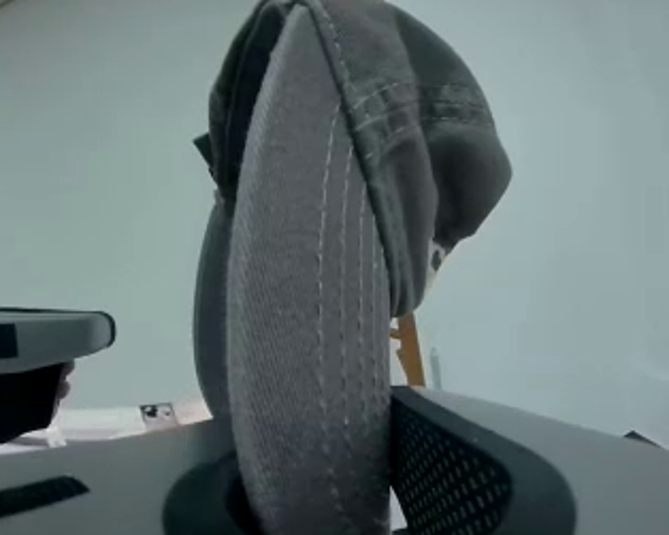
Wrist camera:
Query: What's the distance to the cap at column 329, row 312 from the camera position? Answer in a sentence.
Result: It's about 79 mm away.
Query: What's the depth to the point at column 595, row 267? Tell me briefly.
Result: Roughly 891 mm.
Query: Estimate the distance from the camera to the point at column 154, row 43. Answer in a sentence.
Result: The point at column 154, row 43 sits about 965 mm away.
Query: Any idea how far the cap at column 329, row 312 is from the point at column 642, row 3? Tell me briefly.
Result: About 1391 mm, straight-line.
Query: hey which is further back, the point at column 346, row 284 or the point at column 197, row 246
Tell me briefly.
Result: The point at column 197, row 246, I'd say.
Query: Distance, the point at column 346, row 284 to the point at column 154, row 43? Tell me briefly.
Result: Roughly 1376 mm.
